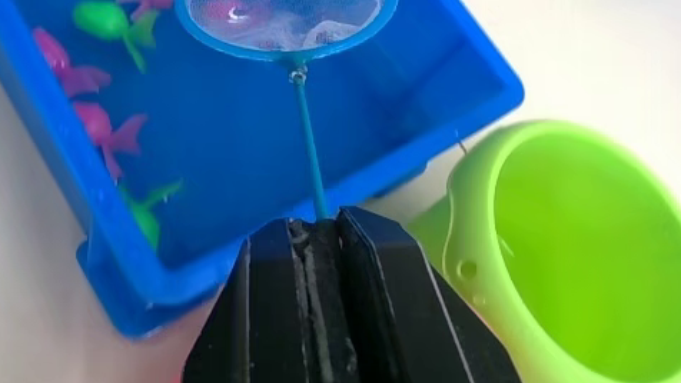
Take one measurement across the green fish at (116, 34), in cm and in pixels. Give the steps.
Real size ~ 3.3 cm
Opposite edges: (79, 27), (153, 42)
Size in pixels = sqrt((153 - 79)**2 + (42 - 27)**2) = 76 px
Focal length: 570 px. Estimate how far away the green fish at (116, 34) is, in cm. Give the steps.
Depth = focal length * real size / size in pixels = 570 * 3.3 / 76 = 24.8 cm
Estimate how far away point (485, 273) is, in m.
0.189
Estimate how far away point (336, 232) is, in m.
0.086
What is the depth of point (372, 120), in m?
0.279
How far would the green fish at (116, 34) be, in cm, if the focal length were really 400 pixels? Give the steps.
Depth = focal length * real size / size in pixels = 400 * 3.3 / 76 = 17.4 cm
